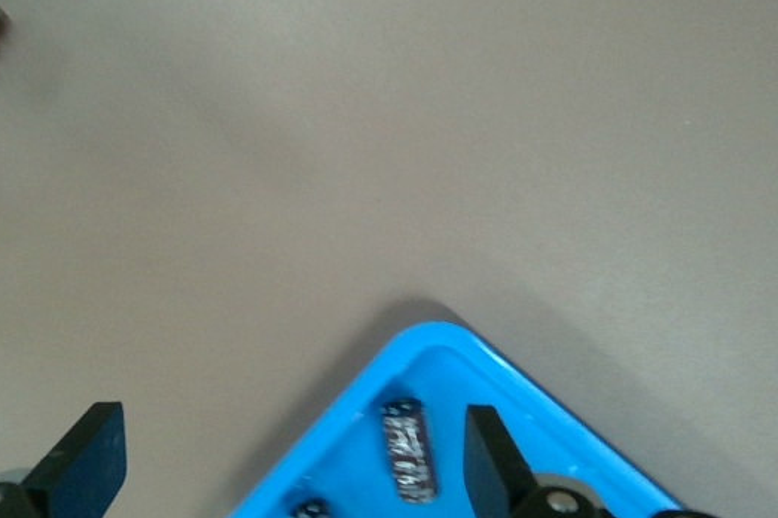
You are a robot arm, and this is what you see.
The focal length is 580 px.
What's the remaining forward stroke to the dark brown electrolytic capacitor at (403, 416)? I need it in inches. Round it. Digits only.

8

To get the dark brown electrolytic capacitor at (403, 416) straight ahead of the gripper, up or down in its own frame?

down

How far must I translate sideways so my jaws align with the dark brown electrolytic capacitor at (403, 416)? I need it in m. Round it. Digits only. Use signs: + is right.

0.06

